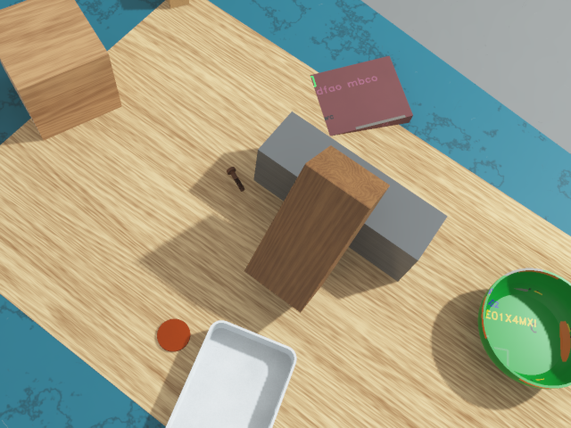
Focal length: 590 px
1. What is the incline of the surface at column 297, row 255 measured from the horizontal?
54 degrees
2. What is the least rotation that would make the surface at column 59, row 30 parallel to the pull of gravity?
90 degrees
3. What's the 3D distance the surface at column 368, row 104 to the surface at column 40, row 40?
26.4cm
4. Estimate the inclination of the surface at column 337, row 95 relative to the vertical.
81 degrees
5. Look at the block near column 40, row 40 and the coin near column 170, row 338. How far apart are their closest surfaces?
17.8cm
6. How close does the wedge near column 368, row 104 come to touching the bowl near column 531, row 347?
15.5cm
